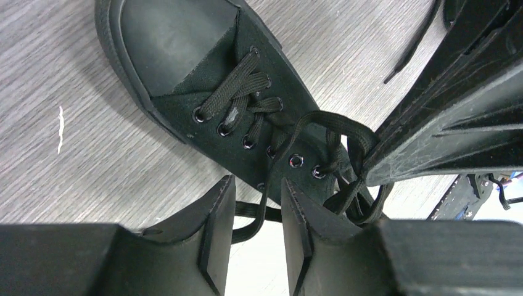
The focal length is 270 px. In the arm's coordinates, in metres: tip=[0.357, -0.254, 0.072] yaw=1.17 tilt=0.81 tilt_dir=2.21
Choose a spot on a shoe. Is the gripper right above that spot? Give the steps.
Shoe: at (206, 72)
Where the gripper would land: (243, 174)
Offset right in the picture ~ -0.024 m
Offset up in the picture ~ 0.058 m
Picture right, in the arm's axes = (cos(yaw), sin(yaw)) = (cos(1.17), sin(1.17)) = (0.390, 0.921)
Picture up, in the arm's axes = (-sin(yaw), cos(yaw)) = (-0.921, 0.390)
Move = offset right * picture right + offset up * picture up = -0.024 * (0.390, 0.921) + 0.058 * (-0.921, 0.390) = (-0.063, 0.001) m
Target = tip + move = (0.357, -0.254) + (-0.063, 0.001) = (0.294, -0.253) m
Length of the move = sqrt((-0.063)**2 + 0.001**2) = 0.063 m
Lined up (within 0.02 m)? 0.063 >= 0.02, so no
